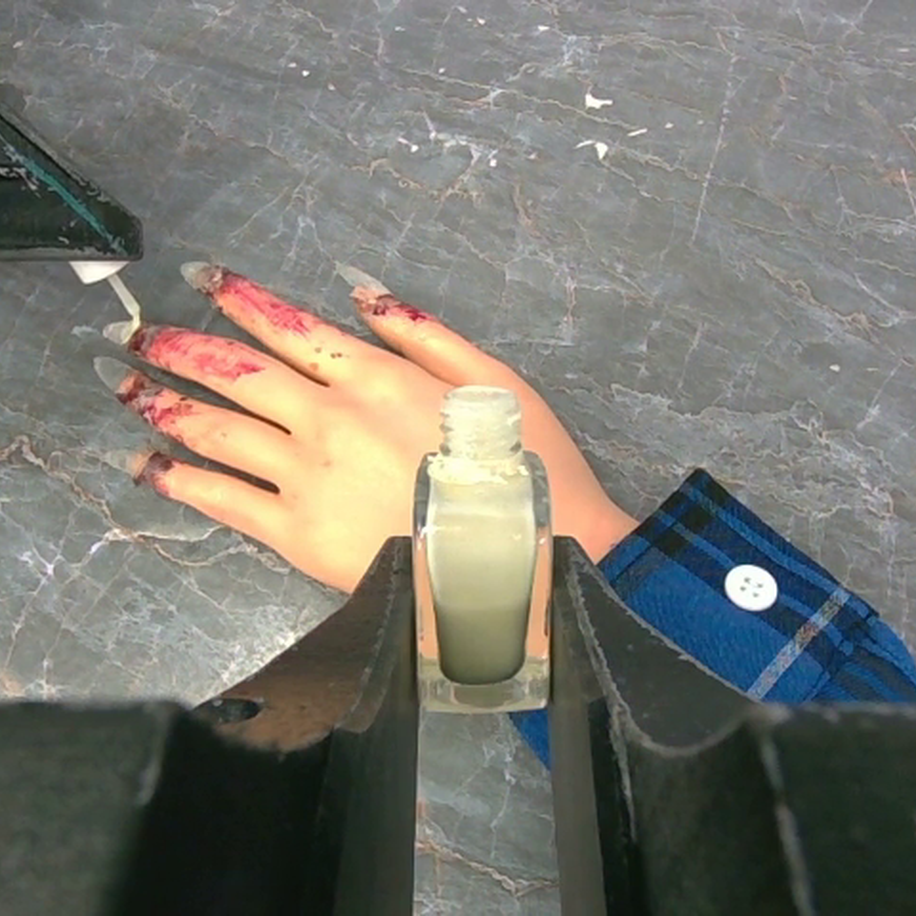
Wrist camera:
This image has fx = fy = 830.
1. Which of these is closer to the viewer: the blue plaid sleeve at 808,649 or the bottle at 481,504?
The bottle.
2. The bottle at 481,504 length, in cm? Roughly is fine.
About 5cm.
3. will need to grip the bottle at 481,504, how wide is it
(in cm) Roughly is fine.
About 2cm.
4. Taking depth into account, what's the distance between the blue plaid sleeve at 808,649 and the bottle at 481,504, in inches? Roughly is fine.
About 4in.
